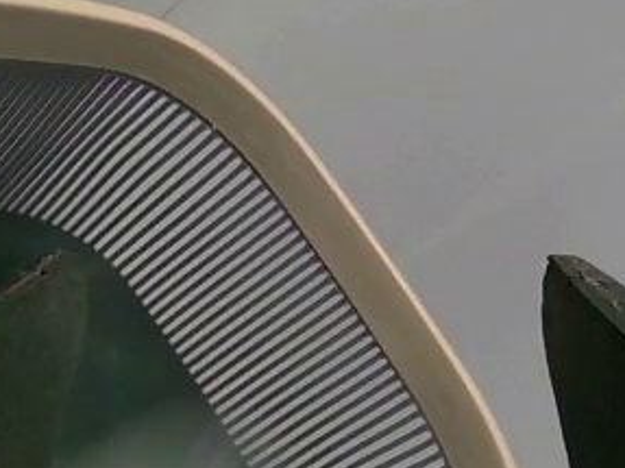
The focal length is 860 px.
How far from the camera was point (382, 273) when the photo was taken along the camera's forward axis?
1.140 feet

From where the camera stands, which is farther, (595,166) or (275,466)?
(595,166)

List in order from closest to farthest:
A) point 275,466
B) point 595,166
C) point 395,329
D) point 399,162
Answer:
point 395,329, point 275,466, point 595,166, point 399,162

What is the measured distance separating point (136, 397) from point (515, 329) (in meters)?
0.269

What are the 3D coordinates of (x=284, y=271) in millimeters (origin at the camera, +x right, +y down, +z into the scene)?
(-12, 15, 361)

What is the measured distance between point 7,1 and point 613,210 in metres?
0.396

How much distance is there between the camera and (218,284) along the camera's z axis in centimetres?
37.3

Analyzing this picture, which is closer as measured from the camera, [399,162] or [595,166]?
[595,166]

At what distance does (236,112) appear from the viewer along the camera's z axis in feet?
1.143

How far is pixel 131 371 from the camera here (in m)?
0.396

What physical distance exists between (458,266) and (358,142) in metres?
0.108

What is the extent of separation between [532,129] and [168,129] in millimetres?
274

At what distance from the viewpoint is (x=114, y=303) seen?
0.391 meters

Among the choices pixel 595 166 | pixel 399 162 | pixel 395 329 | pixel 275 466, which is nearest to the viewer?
pixel 395 329

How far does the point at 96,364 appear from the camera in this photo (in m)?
0.398

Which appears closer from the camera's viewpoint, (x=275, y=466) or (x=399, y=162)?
(x=275, y=466)

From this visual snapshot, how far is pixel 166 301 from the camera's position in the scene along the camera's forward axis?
0.384m

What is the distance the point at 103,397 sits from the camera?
1.309 feet

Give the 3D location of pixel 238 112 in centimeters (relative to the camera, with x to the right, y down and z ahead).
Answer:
(-3.0, -5.0, 34.8)

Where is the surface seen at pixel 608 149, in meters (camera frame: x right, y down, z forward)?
(0.184, -0.053, 0.521)

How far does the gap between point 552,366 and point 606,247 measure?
414 millimetres

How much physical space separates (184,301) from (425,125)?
0.247 metres

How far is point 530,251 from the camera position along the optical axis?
0.550 metres
